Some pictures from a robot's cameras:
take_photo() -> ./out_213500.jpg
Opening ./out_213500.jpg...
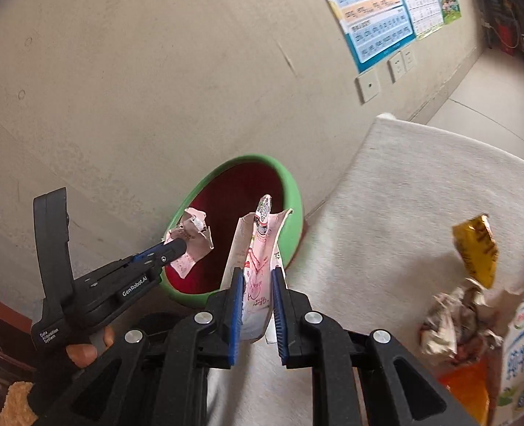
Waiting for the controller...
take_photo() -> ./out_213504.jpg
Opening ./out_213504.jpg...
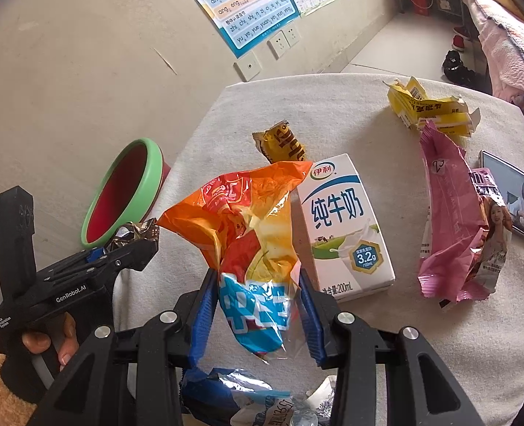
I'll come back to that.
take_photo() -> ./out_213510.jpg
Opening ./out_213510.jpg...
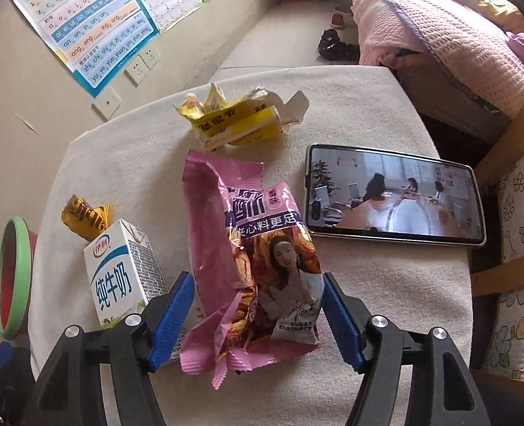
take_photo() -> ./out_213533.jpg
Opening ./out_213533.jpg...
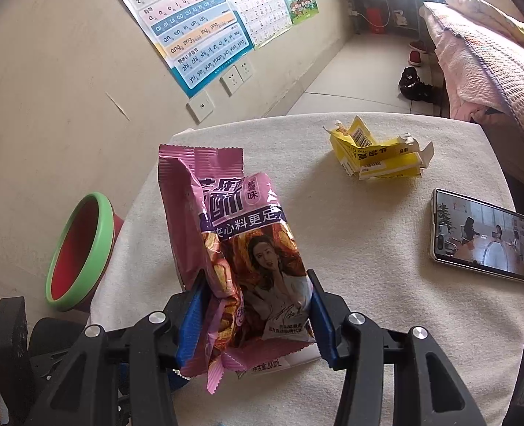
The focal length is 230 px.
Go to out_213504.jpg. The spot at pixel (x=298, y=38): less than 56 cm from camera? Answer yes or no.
no
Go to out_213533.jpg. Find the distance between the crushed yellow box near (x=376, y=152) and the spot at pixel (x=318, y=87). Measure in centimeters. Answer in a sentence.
distance from the crushed yellow box near (x=376, y=152) to the spot at pixel (x=318, y=87) is roughly 117.4 cm
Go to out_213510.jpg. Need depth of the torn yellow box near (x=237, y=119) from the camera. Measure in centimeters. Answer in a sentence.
In camera coordinates, the torn yellow box near (x=237, y=119) has a depth of 16.1 cm.
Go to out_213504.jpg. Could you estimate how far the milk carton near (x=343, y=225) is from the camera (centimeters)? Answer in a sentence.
Seen from the camera, the milk carton near (x=343, y=225) lies at a depth of 15.0 cm.
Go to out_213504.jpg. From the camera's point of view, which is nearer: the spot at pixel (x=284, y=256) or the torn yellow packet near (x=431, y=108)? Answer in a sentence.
Of the spot at pixel (x=284, y=256) and the torn yellow packet near (x=431, y=108), the shallower in depth is the spot at pixel (x=284, y=256).
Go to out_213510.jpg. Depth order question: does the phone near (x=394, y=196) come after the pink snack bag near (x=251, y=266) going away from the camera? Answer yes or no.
yes
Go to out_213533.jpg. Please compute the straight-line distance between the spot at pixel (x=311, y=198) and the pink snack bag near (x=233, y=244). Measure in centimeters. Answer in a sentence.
distance from the spot at pixel (x=311, y=198) to the pink snack bag near (x=233, y=244) is roughly 14.4 cm
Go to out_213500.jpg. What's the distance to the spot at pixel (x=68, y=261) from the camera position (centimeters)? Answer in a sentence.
Along the camera's viewing axis, the spot at pixel (x=68, y=261) is 10.8 cm out.
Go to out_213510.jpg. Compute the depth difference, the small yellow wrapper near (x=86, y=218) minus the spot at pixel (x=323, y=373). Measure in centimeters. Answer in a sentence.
How much farther the small yellow wrapper near (x=86, y=218) is than the spot at pixel (x=323, y=373) from the camera: 4.9 cm.
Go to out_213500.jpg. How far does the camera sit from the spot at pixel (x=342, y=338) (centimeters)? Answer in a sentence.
The spot at pixel (x=342, y=338) appears at a camera distance of 6.2 cm.
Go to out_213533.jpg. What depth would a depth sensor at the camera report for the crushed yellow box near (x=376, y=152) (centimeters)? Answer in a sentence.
Seen from the camera, the crushed yellow box near (x=376, y=152) lies at a depth of 18.4 cm.
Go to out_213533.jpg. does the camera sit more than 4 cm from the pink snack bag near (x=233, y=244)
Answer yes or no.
yes
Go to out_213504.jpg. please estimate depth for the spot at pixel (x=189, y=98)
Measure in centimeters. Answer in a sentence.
The scene depth at the spot at pixel (x=189, y=98) is 57.6 cm.
